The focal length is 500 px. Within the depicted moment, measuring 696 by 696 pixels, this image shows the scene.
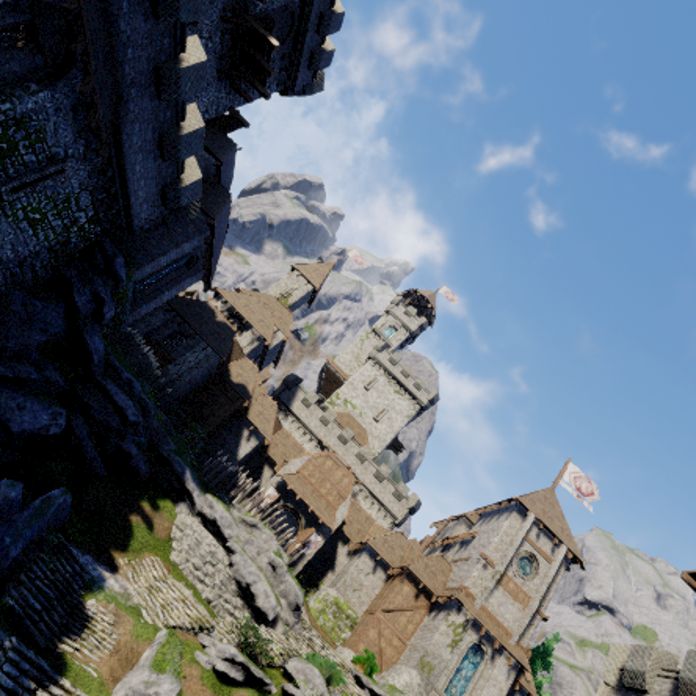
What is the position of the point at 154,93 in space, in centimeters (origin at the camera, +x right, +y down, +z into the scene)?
(-680, -910, 1819)

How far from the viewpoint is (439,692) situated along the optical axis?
3206 cm

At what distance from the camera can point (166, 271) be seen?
2991 centimetres

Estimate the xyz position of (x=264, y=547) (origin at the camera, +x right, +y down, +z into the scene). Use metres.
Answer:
(-4.90, 12.04, 31.42)

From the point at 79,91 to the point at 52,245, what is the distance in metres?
8.08

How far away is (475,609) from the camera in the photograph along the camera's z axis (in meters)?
34.7

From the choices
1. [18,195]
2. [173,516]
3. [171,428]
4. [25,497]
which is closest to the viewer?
[18,195]

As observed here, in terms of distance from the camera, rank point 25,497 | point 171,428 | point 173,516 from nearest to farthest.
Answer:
point 25,497, point 173,516, point 171,428

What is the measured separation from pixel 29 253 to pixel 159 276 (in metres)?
9.25

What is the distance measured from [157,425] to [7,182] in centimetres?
1594

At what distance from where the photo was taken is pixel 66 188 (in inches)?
762

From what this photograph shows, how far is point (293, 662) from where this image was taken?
2475 cm

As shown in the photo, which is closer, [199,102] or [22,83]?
[22,83]

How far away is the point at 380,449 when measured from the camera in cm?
6579

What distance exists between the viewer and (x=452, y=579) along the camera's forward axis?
1514 inches

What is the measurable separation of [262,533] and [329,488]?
10880mm

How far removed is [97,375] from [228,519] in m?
11.4

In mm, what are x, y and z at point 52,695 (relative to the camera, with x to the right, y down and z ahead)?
(-9294, 11020, 17323)

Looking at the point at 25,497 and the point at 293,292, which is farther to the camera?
the point at 293,292

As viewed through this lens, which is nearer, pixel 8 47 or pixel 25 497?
pixel 8 47

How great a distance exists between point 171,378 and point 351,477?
656 inches

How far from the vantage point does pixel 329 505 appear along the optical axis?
135 feet

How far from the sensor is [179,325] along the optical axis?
37.4m
